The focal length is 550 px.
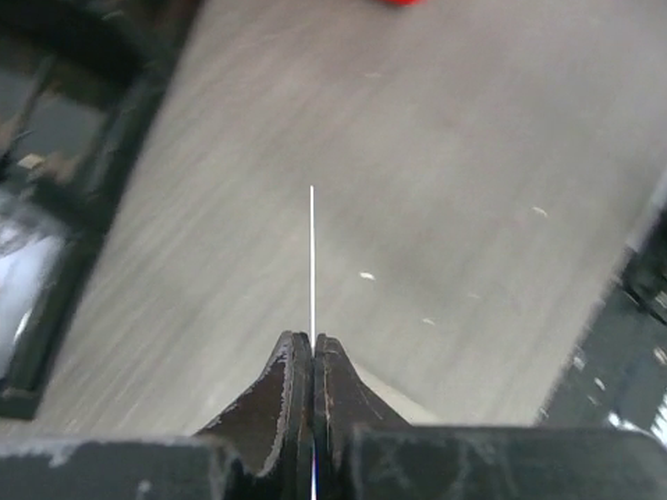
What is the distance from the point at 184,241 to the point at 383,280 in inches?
6.08

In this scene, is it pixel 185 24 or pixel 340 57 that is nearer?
pixel 185 24

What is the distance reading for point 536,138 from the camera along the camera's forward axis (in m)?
0.517

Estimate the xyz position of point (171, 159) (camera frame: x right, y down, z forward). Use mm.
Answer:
(-116, -65, 394)

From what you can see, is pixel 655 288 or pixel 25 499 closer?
pixel 25 499

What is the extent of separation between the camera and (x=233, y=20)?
0.435 m

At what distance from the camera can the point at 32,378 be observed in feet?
0.990

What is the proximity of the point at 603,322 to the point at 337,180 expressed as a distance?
277mm

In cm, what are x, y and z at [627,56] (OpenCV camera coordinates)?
(30.8, -20.3, 58.5)

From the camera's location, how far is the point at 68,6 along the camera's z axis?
12.71 inches

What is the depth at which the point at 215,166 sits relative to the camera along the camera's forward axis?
404 mm

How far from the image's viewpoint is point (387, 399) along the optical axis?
40.8 cm

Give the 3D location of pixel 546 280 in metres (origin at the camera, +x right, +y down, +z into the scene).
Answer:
(0.188, 0.027, 0.485)

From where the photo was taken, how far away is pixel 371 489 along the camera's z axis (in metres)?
0.033

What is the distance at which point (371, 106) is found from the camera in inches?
18.16

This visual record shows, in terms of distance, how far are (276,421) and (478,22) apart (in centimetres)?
51.9

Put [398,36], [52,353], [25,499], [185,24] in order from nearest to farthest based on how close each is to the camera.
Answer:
[25,499], [52,353], [185,24], [398,36]

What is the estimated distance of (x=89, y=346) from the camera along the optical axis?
0.348m

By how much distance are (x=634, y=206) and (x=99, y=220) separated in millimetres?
487

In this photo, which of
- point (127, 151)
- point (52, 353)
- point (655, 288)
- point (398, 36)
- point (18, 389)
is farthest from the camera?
point (655, 288)

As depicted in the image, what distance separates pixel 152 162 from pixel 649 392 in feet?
1.551

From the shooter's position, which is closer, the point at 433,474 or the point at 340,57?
the point at 433,474

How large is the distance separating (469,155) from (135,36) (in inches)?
11.28
